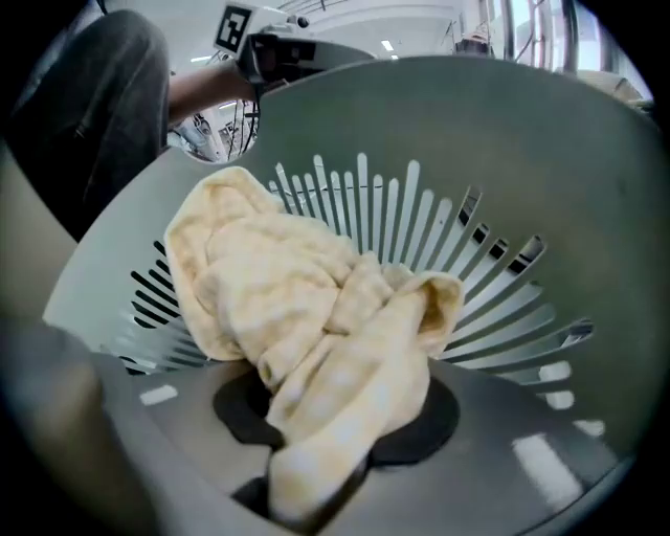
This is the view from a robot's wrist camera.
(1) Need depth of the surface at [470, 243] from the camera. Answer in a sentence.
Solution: The surface at [470, 243] lies at roughly 33 centimeters from the camera.
